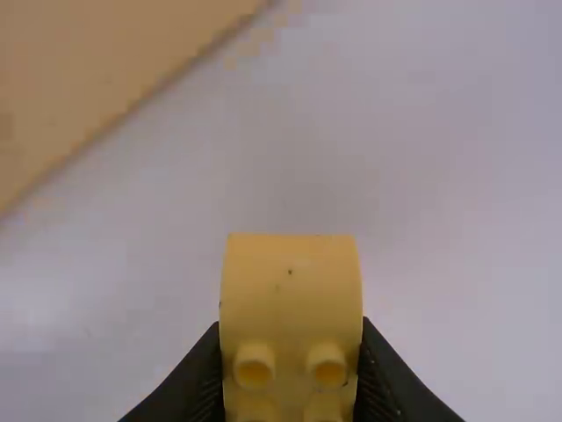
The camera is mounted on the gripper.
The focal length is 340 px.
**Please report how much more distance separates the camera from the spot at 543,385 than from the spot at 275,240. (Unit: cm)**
10.6

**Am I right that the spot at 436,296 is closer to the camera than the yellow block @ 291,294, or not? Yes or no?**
No.

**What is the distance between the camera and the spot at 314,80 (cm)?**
17.5

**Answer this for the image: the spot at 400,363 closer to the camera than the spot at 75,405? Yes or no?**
Yes.

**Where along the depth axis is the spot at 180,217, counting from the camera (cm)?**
18.2

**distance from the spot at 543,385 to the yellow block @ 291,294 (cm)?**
20.4

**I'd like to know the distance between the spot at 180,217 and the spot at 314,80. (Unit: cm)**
10.0

